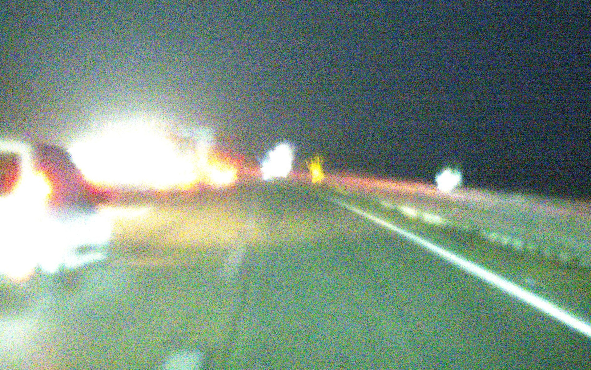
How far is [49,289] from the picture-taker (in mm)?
9967

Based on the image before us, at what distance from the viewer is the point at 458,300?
12.4m

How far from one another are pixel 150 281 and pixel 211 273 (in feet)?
4.46

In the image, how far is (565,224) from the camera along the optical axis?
48.7 ft

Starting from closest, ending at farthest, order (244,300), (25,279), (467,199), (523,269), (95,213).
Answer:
(25,279) < (244,300) < (95,213) < (523,269) < (467,199)

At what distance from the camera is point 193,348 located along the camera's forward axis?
29.6 ft

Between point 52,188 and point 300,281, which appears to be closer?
point 52,188

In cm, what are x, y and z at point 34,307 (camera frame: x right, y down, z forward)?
(-252, 122, 1027)

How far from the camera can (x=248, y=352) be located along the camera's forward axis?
866 centimetres

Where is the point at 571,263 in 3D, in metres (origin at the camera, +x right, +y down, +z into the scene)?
(3.86, 1.13, 14.68)

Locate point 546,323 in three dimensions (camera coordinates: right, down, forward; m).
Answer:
(2.49, 1.39, 10.38)

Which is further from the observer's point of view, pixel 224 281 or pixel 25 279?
pixel 224 281

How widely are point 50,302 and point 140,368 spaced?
2556 mm

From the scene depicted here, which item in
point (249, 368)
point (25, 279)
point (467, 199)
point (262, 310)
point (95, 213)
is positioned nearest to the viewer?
point (249, 368)

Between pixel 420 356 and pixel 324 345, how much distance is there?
86 cm

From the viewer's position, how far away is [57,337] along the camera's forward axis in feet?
30.5

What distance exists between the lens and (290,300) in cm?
1176

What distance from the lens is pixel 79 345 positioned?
890 centimetres

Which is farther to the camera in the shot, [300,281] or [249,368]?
[300,281]

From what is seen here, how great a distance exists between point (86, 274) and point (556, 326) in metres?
5.89

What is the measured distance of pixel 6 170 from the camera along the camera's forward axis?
394 inches

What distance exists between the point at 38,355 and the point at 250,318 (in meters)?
2.55

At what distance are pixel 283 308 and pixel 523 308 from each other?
2.65 meters
